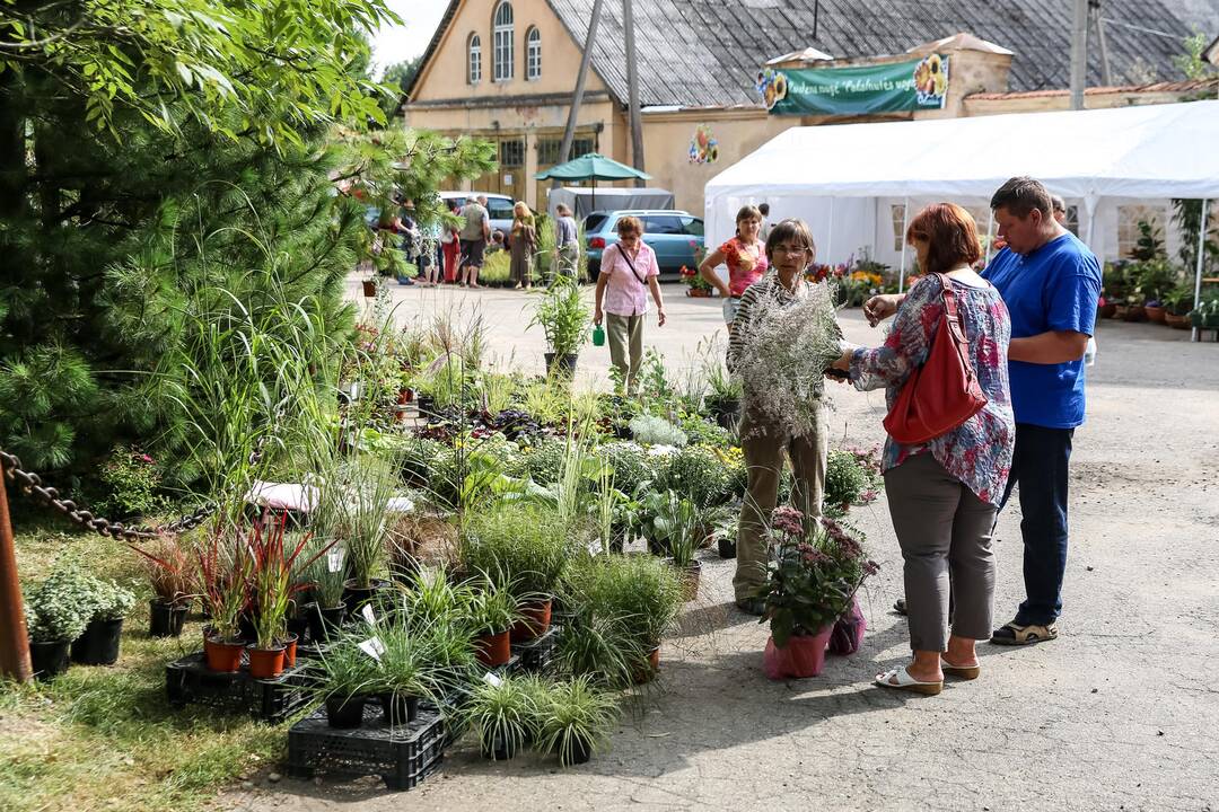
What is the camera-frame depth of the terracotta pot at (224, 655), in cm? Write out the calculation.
Opposite edges: (204, 651), (243, 651)
Actual size across the view ≈ 14.3 cm
Size in pixels = 243 - 204 = 39 px
Focal length ≈ 1270 px
Depth = focal length * actual size / size in pixels = 1270 * 14.3 / 39 = 465.7 cm
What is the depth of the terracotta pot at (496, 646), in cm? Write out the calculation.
Opposite edges: (494, 633), (494, 667)
Actual size across the view ≈ 13.0 cm
Size in pixels = 667 - 633 = 34 px
Depth = focal length * actual size / size in pixels = 1270 * 13.0 / 34 = 485.6 cm
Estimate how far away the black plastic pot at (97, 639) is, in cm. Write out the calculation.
Opposite edges: (72, 645), (120, 645)
Actual size across the view ≈ 18.8 cm
Size in pixels = 120 - 72 = 48 px
Depth = focal length * actual size / size in pixels = 1270 * 18.8 / 48 = 497.4 cm
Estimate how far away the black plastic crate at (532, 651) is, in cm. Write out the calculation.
Opposite edges: (512, 658), (559, 633)
Actual size across the view ≈ 20.5 cm
Size in pixels = sqrt((559 - 512)^2 + (658 - 633)^2) = 53 px
Depth = focal length * actual size / size in pixels = 1270 * 20.5 / 53 = 491.2 cm
